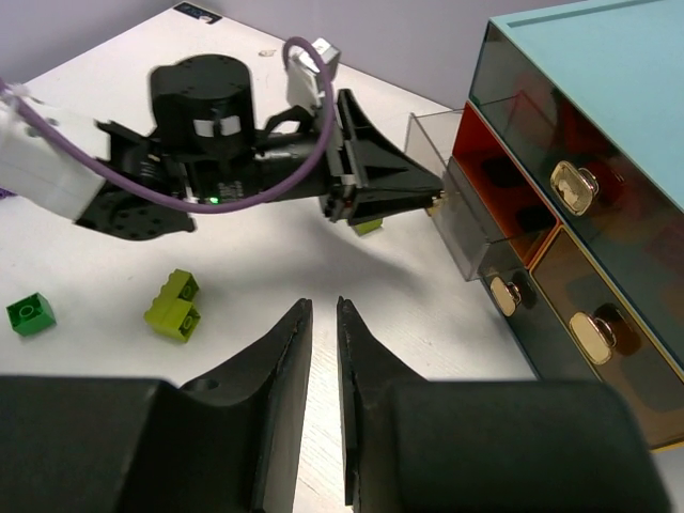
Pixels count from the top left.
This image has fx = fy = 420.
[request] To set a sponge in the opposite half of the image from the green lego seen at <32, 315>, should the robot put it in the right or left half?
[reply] Right
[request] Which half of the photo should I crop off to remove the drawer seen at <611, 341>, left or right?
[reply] Right
